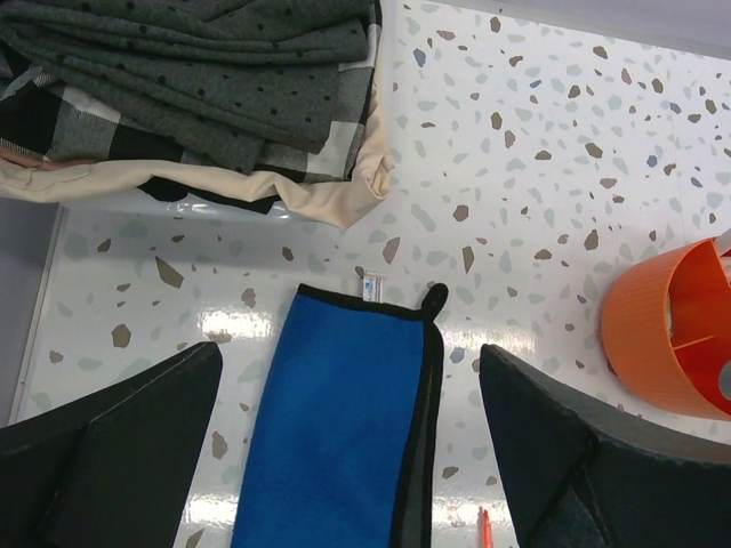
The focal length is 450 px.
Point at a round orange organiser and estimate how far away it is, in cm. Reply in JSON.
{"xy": [671, 365], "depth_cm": 33.2}
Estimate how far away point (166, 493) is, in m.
0.107
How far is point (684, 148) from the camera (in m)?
0.495
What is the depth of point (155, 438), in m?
0.102
